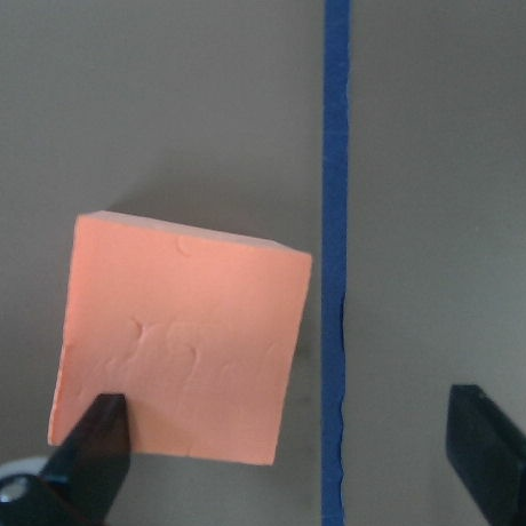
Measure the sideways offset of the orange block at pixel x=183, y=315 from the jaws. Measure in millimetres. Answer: left: 27
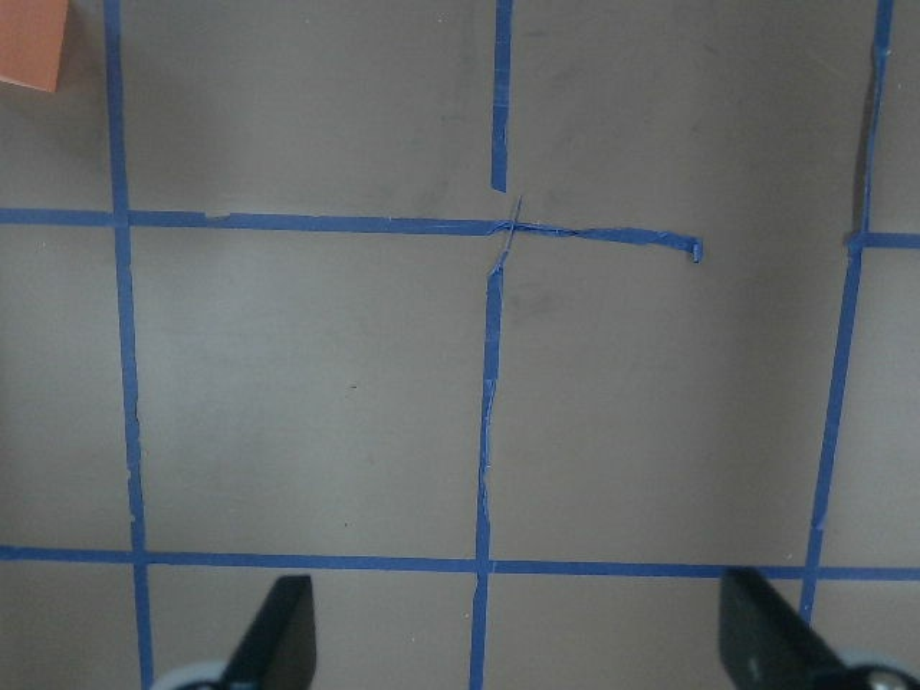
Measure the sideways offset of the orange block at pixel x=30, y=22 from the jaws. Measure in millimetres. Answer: left: 263
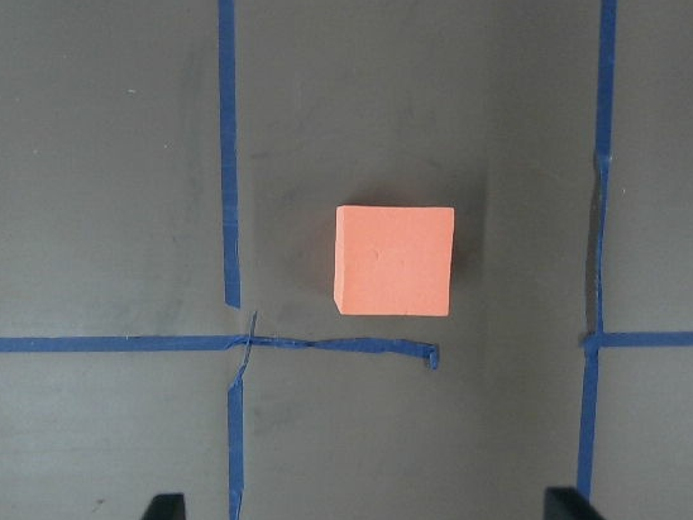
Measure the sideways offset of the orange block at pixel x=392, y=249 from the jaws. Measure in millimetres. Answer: right: 27
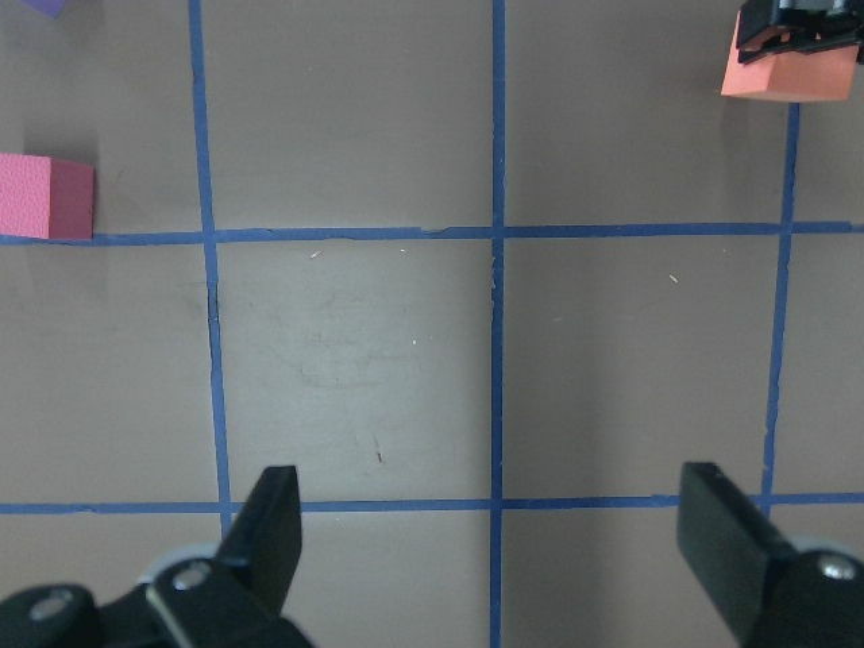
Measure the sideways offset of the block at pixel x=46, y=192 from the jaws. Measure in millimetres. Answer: left: 308
